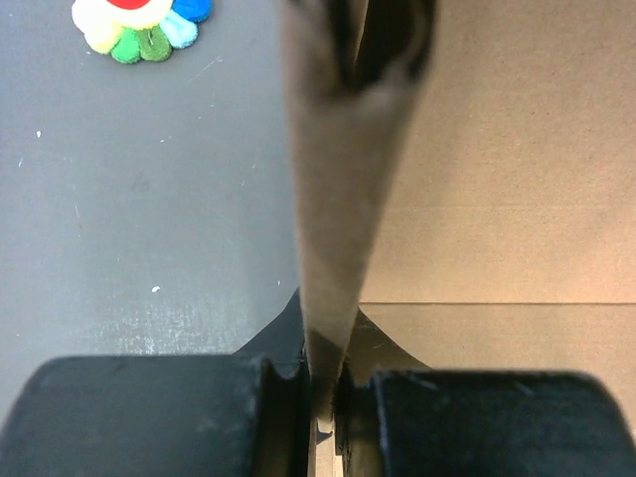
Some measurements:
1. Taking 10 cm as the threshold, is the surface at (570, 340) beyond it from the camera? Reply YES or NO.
YES
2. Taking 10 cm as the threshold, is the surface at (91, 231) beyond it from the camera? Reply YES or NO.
YES
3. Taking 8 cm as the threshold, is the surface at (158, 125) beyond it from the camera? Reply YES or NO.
YES
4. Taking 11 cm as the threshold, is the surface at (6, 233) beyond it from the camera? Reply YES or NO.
YES
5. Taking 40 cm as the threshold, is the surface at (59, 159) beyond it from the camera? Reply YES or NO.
NO
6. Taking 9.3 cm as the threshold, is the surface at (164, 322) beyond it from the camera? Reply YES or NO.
YES
